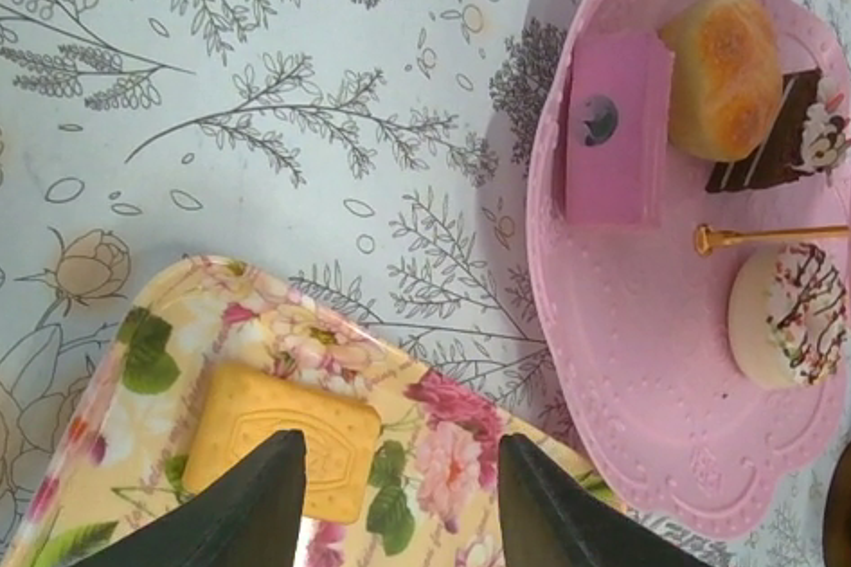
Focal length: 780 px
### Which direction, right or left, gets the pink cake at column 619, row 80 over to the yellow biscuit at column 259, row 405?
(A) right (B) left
B

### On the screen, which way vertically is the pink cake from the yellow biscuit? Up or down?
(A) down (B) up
B

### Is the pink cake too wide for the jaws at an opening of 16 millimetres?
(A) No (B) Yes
B

